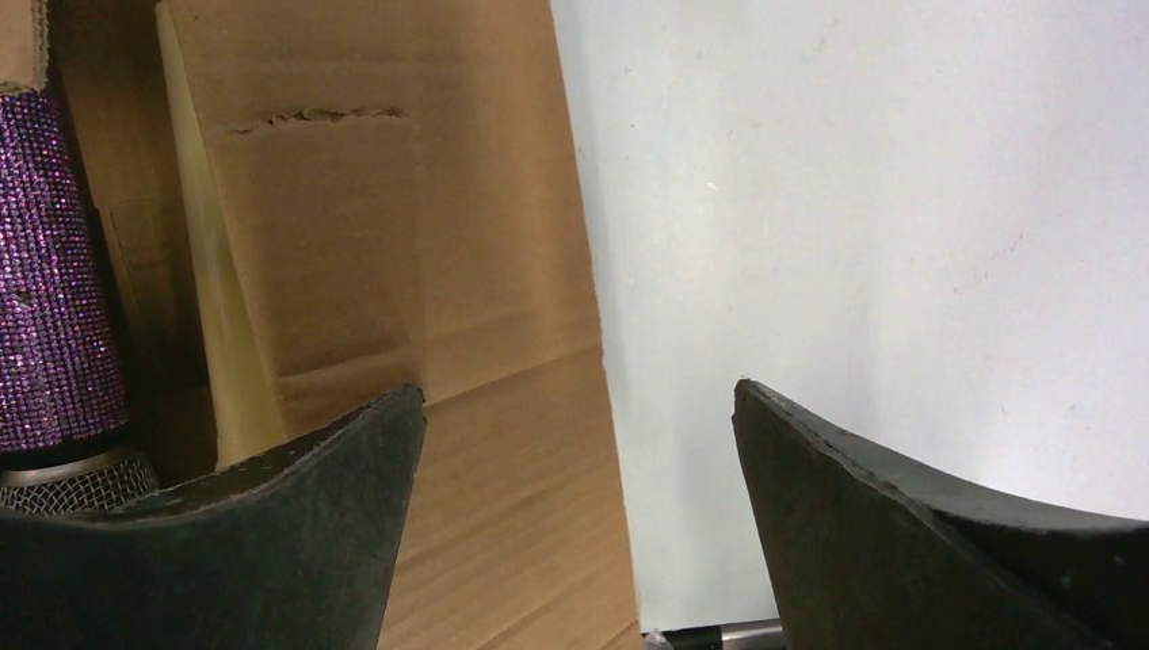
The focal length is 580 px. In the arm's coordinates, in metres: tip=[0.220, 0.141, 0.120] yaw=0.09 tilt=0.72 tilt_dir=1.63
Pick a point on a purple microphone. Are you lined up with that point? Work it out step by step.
Purple microphone: at (46, 271)
Where the gripper would land if lowered straight down: (573, 358)
Gap right in the picture ≈ -0.183 m
Gap up in the picture ≈ 0.027 m
Picture right, in the arm's axes = (cos(yaw), sin(yaw)) = (cos(0.09), sin(0.09)) = (0.996, 0.090)
Picture up, in the arm's axes = (-sin(yaw), cos(yaw)) = (-0.090, 0.996)
Move = gap right × picture right + gap up × picture up = -0.183 × (0.996, 0.090) + 0.027 × (-0.090, 0.996) = (-0.185, 0.010) m
Target = tip + move = (0.220, 0.141) + (-0.185, 0.010) = (0.035, 0.151) m
Length of the move = √((-0.185)² + 0.010²) = 0.185 m
Lined up (within 0.02 m)? 0.185 ≥ 0.02, so no
